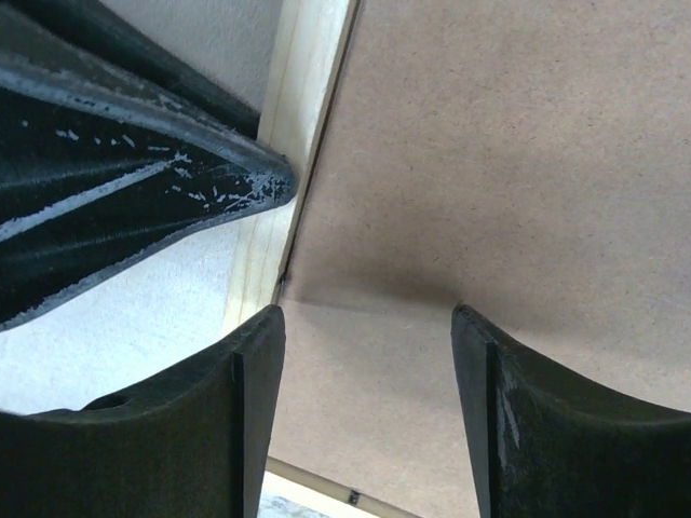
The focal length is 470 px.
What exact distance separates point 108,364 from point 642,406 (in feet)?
0.721

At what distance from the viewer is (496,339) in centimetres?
10.8

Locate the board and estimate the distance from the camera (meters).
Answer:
(576,162), 0.117 meters

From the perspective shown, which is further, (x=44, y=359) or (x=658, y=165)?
(x=44, y=359)

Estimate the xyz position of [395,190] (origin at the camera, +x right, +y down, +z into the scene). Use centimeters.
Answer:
(1.5, -2.0, 13.5)

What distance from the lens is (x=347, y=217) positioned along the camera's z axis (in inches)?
5.66

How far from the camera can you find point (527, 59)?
10.8 cm

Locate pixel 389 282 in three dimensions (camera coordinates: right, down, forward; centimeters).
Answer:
(1.4, 0.8, 15.2)

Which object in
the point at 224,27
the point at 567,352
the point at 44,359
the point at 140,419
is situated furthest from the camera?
the point at 44,359

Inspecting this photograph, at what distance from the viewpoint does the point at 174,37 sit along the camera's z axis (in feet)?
0.433

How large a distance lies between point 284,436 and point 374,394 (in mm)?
55

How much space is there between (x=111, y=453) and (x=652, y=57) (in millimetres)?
126

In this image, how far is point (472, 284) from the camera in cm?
14.4

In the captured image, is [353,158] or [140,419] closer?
[140,419]

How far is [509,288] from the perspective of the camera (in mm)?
142

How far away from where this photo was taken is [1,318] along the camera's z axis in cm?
10.0

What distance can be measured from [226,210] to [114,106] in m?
0.042

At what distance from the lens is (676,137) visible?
0.108 m
